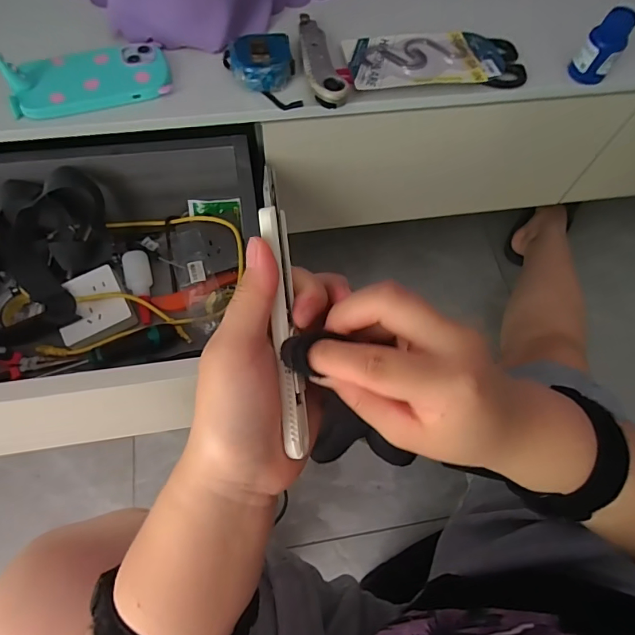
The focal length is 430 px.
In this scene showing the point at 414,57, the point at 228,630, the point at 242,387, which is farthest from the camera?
the point at 414,57

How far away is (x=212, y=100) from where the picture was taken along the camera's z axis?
502mm

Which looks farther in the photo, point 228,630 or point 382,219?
point 382,219

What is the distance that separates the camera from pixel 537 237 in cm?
86.7

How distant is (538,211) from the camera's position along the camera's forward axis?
0.898 m

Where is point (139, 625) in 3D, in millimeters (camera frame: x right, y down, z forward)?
(-80, 139, 192)

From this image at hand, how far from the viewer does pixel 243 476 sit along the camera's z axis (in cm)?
19.4

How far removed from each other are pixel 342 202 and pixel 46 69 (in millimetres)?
596

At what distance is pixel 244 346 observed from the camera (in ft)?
0.614

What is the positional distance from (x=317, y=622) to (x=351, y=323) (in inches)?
9.67

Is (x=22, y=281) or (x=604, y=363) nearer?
(x=22, y=281)

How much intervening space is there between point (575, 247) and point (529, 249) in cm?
23.9

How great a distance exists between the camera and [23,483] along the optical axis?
0.720 meters

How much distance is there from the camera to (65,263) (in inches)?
22.32

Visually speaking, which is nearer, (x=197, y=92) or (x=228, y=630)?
(x=228, y=630)

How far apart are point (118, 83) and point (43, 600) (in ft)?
1.545

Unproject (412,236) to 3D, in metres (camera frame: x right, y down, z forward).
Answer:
(0.204, -0.175, 0.928)

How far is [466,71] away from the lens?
0.483 meters

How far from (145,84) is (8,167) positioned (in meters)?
0.203

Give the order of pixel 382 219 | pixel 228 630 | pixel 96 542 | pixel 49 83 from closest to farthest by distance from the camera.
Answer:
pixel 228 630 < pixel 96 542 < pixel 49 83 < pixel 382 219

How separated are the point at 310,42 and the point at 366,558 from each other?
75.4 cm

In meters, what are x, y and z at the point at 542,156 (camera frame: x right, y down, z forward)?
(0.390, -0.278, 0.747)

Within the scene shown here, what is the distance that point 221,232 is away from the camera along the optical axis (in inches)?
23.93
